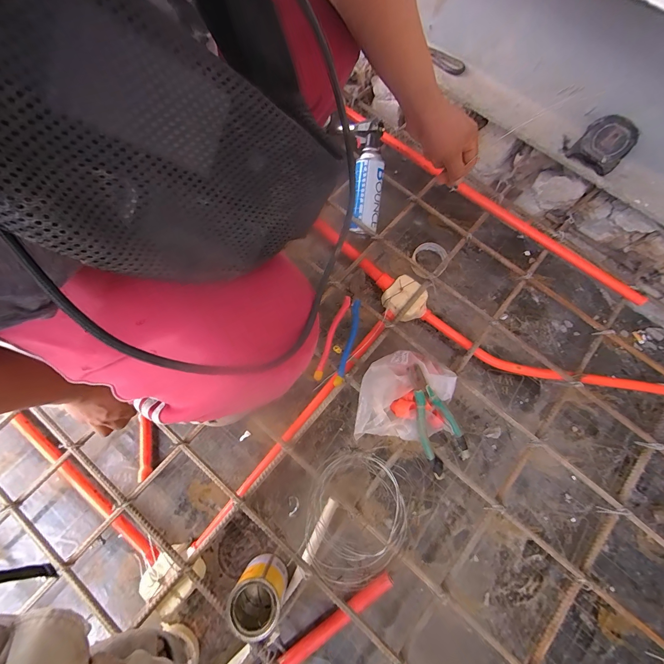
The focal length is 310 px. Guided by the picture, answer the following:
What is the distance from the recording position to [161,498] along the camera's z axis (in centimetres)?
61.3

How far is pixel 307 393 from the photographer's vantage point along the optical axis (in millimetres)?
701

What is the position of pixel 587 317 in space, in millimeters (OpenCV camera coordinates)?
(558, -31, 676)

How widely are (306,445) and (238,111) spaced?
605mm

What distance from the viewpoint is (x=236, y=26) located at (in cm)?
16.7

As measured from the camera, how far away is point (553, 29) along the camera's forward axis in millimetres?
556

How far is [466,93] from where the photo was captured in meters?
0.696

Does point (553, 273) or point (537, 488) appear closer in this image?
point (537, 488)

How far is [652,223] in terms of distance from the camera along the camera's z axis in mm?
634

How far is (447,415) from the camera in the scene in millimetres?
622

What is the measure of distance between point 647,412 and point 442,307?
1.643 ft

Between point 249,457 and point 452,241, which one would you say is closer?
point 249,457

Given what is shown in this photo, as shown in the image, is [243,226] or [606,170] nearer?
[243,226]

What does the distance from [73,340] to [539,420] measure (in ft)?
2.628

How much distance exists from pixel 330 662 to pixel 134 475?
0.508 m

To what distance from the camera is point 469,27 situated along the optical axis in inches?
25.05

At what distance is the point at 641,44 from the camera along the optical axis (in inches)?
22.24

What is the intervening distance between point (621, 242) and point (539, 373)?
387 mm

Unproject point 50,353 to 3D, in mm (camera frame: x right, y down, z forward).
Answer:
(-232, 18, 255)

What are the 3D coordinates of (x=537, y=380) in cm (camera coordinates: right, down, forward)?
(46.9, 11.0, 70.7)

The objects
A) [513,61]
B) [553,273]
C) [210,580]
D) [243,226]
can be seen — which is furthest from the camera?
[553,273]

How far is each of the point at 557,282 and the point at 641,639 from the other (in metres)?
0.720

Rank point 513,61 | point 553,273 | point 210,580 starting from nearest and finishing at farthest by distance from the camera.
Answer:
point 210,580, point 513,61, point 553,273
